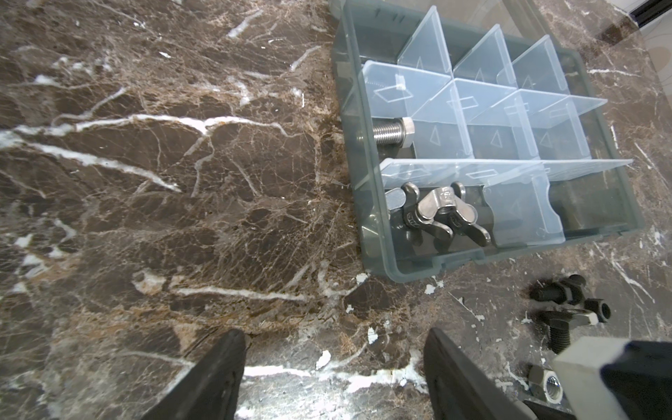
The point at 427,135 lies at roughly 8 inches from the camera.
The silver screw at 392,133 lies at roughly 8 inches from the camera.
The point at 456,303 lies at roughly 8 inches from the camera.
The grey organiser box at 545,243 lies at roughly 7 inches from the camera.
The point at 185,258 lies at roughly 6 inches from the camera.
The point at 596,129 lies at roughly 10 inches from the camera.
